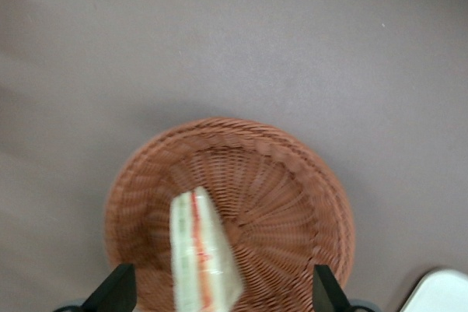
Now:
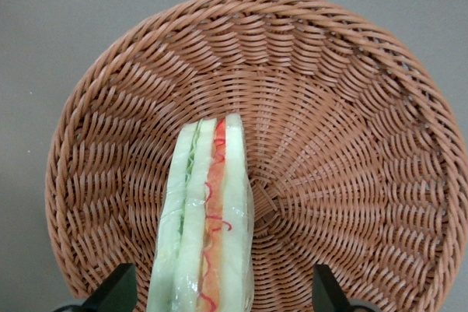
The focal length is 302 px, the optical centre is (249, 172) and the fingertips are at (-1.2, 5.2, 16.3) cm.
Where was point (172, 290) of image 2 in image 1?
[188, 298]
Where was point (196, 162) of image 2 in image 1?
[184, 223]
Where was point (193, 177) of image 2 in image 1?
[184, 234]
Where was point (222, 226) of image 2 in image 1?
[207, 257]
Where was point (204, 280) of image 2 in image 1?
[202, 289]
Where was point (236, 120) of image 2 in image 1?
[201, 191]
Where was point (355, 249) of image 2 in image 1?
[302, 241]
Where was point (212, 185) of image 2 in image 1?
[196, 236]
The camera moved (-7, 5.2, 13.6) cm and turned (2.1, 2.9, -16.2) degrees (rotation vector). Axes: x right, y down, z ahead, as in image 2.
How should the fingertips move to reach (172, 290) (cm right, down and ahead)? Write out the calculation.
Match in image 1: (188, 298)
Lens distortion: small
With the camera's turn undone = (188, 298) rotated by (-2.1, -2.9, 16.2) degrees = (136, 288)
Disparity in x = 136 − 172 = -36 px
Pixels from centre = 136 − 249 = -113 px
Depth = (focal length × move right − pixels from centre × move ahead) ÷ disparity = (302 × (-7) − (-113) × 13.6) ÷ (-36) = (-2114 − (-1536.8)) ÷ (-36) = -577.2 ÷ (-36) = 16.0 cm
Right of the camera = (x − centre x) × depth ÷ focal length = (172 − 249) × 16.0 ÷ 302 = -4.1 cm
Down from the camera = (y − centre y) × depth ÷ focal length = (290 − 172) × 16.0 ÷ 302 = 6.3 cm
From the fingertips = (right, down, depth) − fingertips = (-4.1, 6.3, 16.0) − (-1.2, 5.2, 16.3) = (-2.9, 1.1, -0.3) cm
Between the fingers? maybe
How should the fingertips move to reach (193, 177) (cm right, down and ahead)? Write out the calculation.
Match in image 1: (184, 234)
Lens distortion: small
With the camera's turn undone = (184, 234) rotated by (-2.1, -2.9, 16.2) degrees = (151, 223)
Disparity in y = 223 − 177 = 46 px
Pixels from centre = 223 − 172 = 51 px
Depth = (focal length × move down − pixels from centre × move ahead) ÷ disparity = (302 × 5.2 − 51 × 13.6) ÷ 46 = (1570.4 − 693.6) ÷ 46 = 876.8 ÷ 46 = 19.1 cm
Right of the camera = (x − centre x) × depth ÷ focal length = (193 − 249) × 19.1 ÷ 302 = -3.5 cm
Down from the camera = (y − centre y) × depth ÷ focal length = (177 − 172) × 19.1 ÷ 302 = 0.3 cm
From the fingertips = (right, down, depth) − fingertips = (-3.5, 0.3, 19.1) − (-1.2, 5.2, 16.3) = (-2.3, -4.9, 2.8) cm
Between the fingers? no
